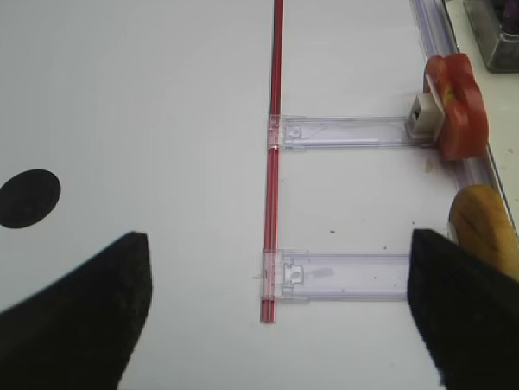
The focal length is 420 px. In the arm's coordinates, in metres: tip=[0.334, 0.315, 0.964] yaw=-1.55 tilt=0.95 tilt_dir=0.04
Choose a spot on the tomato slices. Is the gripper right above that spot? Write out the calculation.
Tomato slices: at (457, 114)
Where the gripper would land: (282, 366)
Error right in the picture ≈ 0.140 m
Error up in the picture ≈ 0.170 m
Picture right, in the arm's axes = (cos(yaw), sin(yaw)) = (cos(-1.55), sin(-1.55)) = (0.021, -1.000)
Picture up, in the arm's axes = (-sin(yaw), cos(yaw)) = (1.000, 0.021)
Move = error right × picture right + error up × picture up = 0.140 × (0.021, -1.000) + 0.170 × (1.000, 0.021) = (0.173, -0.136) m
Target = tip + move = (0.334, 0.315) + (0.173, -0.136) = (0.507, 0.179) m
Distance to move = √(0.173² + (-0.136)²) = 0.220 m
Lined up (within 0.02 m)? 0.220 ≥ 0.02, so no
